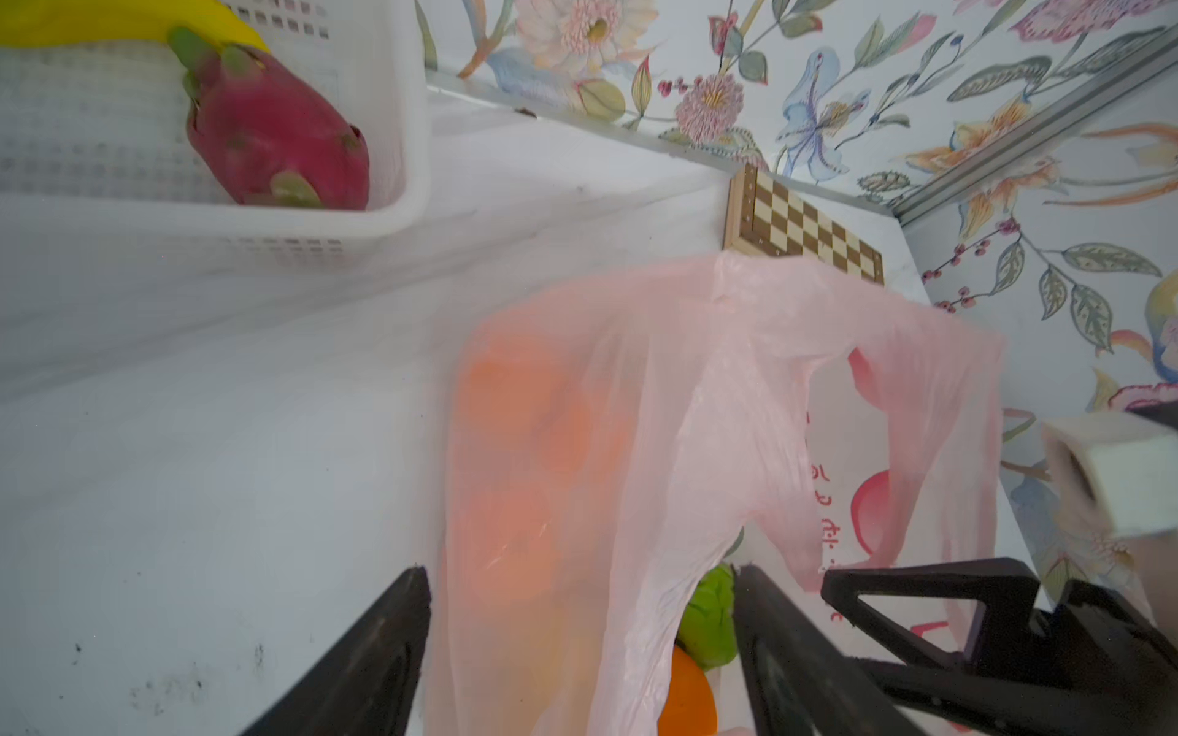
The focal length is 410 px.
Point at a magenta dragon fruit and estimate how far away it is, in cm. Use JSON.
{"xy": [284, 151], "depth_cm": 22.5}
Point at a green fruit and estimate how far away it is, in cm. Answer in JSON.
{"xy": [705, 637], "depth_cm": 25.6}
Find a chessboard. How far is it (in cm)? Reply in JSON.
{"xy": [775, 223], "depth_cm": 49.4}
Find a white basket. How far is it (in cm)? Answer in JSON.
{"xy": [104, 170], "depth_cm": 25.7}
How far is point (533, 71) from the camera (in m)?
0.441
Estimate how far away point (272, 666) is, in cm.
22.2
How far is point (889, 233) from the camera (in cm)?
66.7
